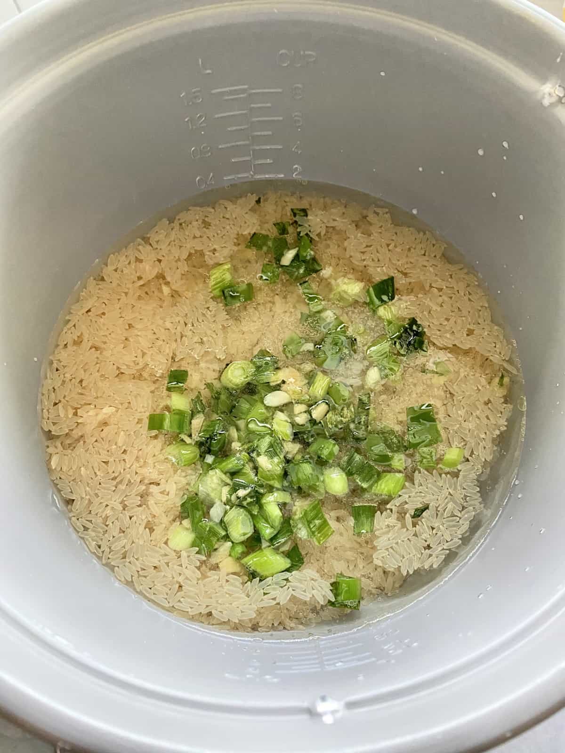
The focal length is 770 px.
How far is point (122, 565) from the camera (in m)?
0.283
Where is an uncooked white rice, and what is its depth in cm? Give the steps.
Pixel: (200, 341)
Edge pixels: (50, 435), (509, 367)
Size in pixels = √((509 − 50)² + (435 − 367)²) = 464 px
Physical size ≈ 18.3 cm
Distance from the camera = focal length × physical size ÷ size in pixels = 770 × 18.3 ÷ 464 = 30.4 cm
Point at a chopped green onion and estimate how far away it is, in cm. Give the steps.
Pixel: (266, 563)
Edge pixels: (241, 562), (292, 563)
Size in pixels = √((292 − 241)² + (563 − 562)²) = 51 px
Physical size ≈ 1.8 cm
Distance from the camera = focal length × physical size ÷ size in pixels = 770 × 1.8 ÷ 51 = 27.2 cm
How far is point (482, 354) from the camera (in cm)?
31.1
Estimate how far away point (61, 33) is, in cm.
24.1
